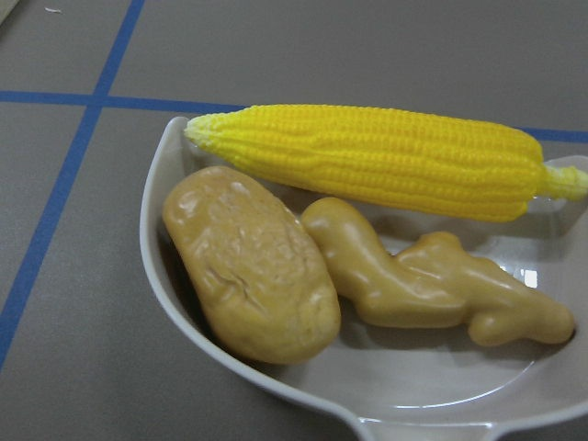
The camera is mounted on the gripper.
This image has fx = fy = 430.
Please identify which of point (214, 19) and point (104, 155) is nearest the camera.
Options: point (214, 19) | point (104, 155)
point (104, 155)
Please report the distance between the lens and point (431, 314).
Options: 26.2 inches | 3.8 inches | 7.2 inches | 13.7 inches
7.2 inches
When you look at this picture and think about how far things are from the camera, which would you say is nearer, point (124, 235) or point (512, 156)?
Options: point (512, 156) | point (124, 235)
point (512, 156)
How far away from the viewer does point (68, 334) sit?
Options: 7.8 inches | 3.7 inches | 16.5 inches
7.8 inches
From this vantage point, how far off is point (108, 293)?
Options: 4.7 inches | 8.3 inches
8.3 inches
